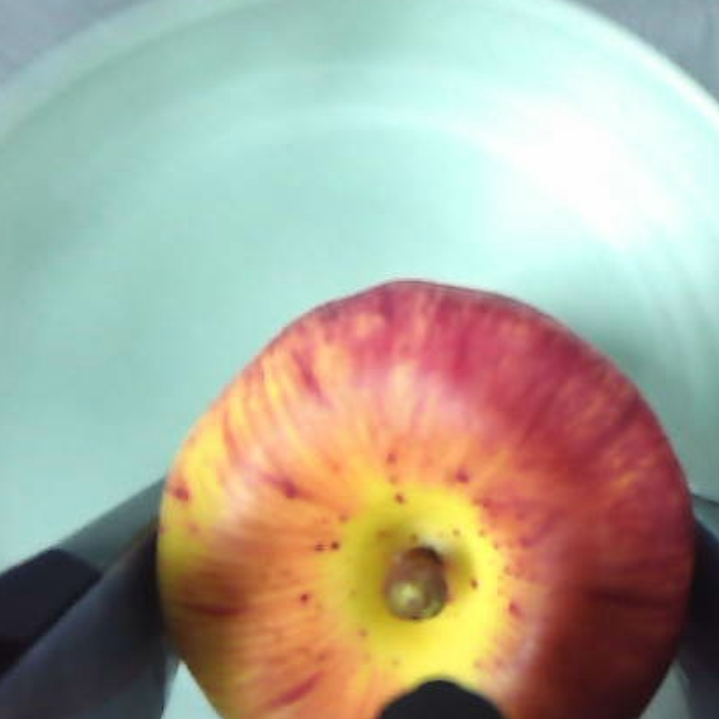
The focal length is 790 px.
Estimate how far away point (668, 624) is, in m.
0.092
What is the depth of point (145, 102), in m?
0.209
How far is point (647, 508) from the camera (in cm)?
9.0
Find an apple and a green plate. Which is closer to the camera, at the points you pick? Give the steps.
Apple: pixel (431, 489), depth: about 8.9 cm
Green plate: pixel (285, 137), depth: about 20.2 cm
Compare the depths: 8.9 < 20.2
Answer: apple
